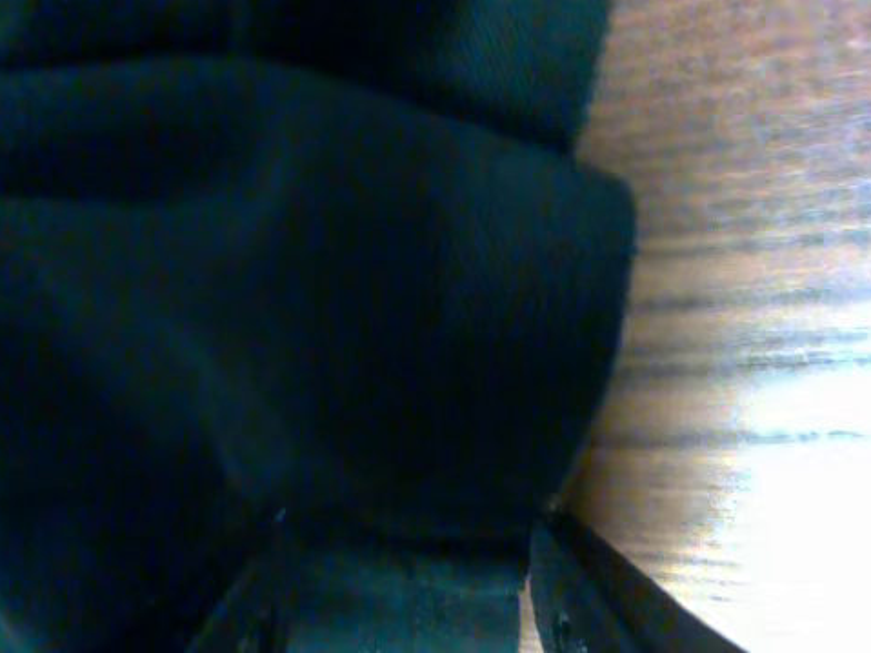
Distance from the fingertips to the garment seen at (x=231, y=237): 5 centimeters.
